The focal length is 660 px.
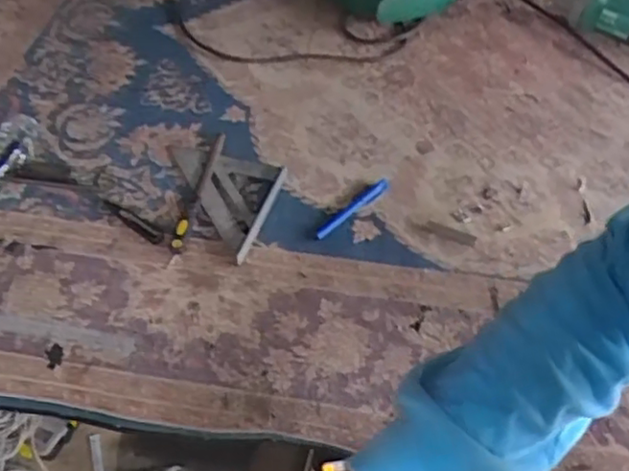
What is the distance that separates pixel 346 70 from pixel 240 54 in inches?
7.30

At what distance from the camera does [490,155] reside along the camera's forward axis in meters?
0.97

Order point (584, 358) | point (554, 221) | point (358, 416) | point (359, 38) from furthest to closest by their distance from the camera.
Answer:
point (359, 38) → point (554, 221) → point (358, 416) → point (584, 358)

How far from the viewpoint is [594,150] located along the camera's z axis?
0.98 m

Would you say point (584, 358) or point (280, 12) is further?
point (280, 12)

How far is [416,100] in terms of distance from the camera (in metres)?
1.05

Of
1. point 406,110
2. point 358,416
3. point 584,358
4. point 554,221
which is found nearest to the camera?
point 584,358

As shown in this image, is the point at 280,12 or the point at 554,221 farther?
the point at 280,12

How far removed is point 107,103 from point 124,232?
0.31 m

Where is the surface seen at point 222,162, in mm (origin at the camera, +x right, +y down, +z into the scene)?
(-129, -101, 929)

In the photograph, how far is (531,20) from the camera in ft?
4.00

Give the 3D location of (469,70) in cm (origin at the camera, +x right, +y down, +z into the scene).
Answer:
(24.5, -26.0, 109.8)

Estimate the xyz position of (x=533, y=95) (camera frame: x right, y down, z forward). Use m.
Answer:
(0.339, -0.214, 1.071)

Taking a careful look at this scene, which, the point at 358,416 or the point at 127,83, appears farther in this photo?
the point at 127,83

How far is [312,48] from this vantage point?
1.14 metres

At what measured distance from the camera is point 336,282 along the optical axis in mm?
794

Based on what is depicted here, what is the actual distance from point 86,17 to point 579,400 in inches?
44.76

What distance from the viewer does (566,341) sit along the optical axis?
404 mm

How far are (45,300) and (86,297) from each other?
0.157 ft

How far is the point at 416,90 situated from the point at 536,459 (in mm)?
745

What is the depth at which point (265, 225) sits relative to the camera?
84.8cm

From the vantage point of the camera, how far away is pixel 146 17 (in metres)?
1.21

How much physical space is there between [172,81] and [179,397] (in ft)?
1.94
